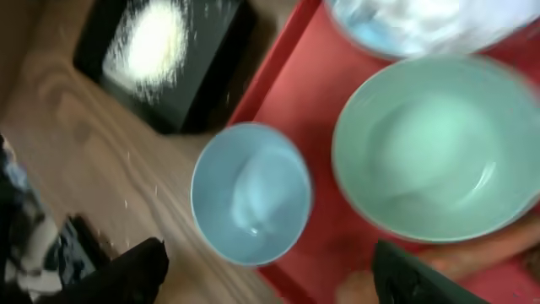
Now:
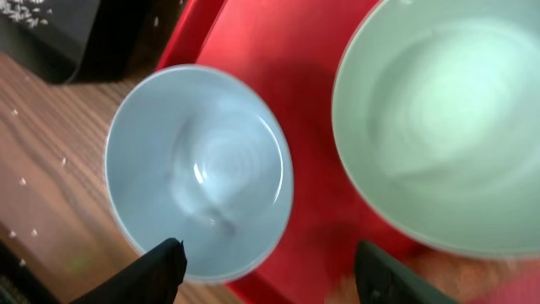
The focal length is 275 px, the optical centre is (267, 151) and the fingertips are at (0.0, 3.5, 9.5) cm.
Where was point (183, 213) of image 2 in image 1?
[237, 226]
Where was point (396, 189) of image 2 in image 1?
[391, 206]
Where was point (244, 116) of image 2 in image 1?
[282, 157]
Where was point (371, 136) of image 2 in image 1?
[368, 169]
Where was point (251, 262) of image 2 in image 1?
[274, 257]
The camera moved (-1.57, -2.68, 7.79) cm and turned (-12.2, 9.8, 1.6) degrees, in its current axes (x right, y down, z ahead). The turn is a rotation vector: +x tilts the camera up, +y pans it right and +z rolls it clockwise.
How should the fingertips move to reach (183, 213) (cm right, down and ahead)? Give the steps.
Same point in image 1: (237, 226)
Lens distortion: small
Corrected for the turn = (237, 226) rotated by (12.2, -9.8, -1.6) degrees = (191, 168)
Shift in y = 168 − 213 = -45 px
Pixels from centre = 168 − 151 = 17 px
Depth = (focal length × move down − pixels from centre × move ahead) / shift = (275 × (-2.68) − 17 × 7.79) / (-45) = (-737 − 132.43) / (-45) = -869.43 / (-45) = 19.3 cm
Right of the camera = (x − centre x) × depth / focal length = (183 − 267) × 19.3 / 275 = -5.9 cm
Down from the camera = (y − centre y) × depth / focal length = (213 − 151) × 19.3 / 275 = 4.4 cm
Offset = (right, down, depth) − fingertips = (-5.9, 4.4, 19.3) − (0.0, 3.5, 9.5) = (-5.9, 0.9, 9.8) cm
Between the fingers? no
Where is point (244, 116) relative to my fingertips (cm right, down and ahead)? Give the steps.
Same point in image 1: (282, 157)
Lens distortion: small
Corrected for the turn = (282, 157) rotated by (12.2, -9.8, -1.6) degrees = (234, 98)
Shift in y = 98 − 116 = -18 px
Pixels from centre = 98 − 151 = -53 px
Depth = (focal length × move down − pixels from centre × move ahead) / shift = (275 × (-2.68) − (-53) × 7.79) / (-18) = (-737 − (-412.87)) / (-18) = -324.13 / (-18) = 18.0 cm
Right of the camera = (x − centre x) × depth / focal length = (244 − 267) × 18.0 / 275 = -1.5 cm
Down from the camera = (y − centre y) × depth / focal length = (116 − 151) × 18.0 / 275 = -2.3 cm
Offset = (right, down, depth) − fingertips = (-1.5, -2.3, 18.0) − (0.0, 3.5, 9.5) = (-1.5, -5.8, 8.5) cm
Between the fingers? no
